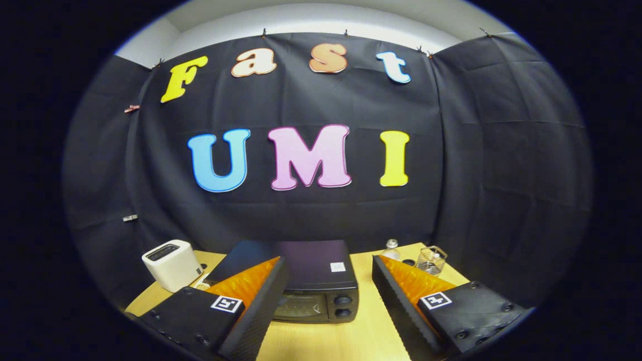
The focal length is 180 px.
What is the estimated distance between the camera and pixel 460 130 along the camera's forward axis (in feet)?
2.697

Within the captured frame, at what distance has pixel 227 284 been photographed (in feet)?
0.288

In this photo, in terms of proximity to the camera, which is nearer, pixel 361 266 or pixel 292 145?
pixel 361 266

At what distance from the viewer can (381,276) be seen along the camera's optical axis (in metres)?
0.107

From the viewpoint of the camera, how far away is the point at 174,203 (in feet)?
2.354

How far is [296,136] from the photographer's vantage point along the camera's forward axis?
2.618 ft

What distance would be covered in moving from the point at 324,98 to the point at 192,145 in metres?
0.688

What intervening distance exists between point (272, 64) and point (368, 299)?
3.970 ft

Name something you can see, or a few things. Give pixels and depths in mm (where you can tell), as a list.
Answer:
- small wire basket (431, 261)
- wooden table (333, 342)
- black toaster oven (313, 282): 309 mm
- white toaster (172, 264)

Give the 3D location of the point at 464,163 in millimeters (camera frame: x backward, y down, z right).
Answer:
(-816, -119, 824)

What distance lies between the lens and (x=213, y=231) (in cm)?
76.8

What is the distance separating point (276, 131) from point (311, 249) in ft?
1.941

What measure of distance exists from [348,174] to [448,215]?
700 millimetres

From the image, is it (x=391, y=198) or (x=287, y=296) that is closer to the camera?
(x=287, y=296)

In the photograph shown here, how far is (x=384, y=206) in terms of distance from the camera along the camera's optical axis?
0.887 meters

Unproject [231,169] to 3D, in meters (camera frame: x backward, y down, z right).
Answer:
(-0.765, -0.060, -0.409)

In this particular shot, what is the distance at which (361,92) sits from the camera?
830 millimetres

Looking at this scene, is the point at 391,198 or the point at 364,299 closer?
the point at 364,299
